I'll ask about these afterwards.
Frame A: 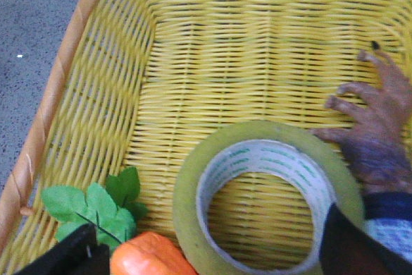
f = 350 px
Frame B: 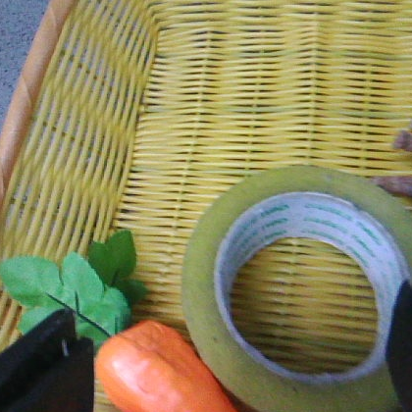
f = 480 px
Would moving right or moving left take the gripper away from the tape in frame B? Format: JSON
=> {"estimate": "left"}
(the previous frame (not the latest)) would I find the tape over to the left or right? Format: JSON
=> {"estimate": "right"}
